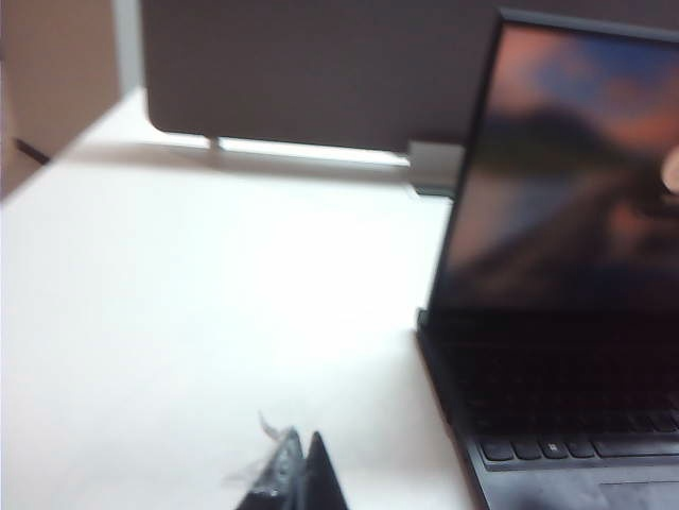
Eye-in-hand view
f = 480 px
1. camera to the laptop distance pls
Around 42.7 centimeters.
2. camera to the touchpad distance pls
Around 29.6 centimeters.
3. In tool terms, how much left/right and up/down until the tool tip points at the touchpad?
Right by 19.2 centimeters and down by 19.2 centimeters.
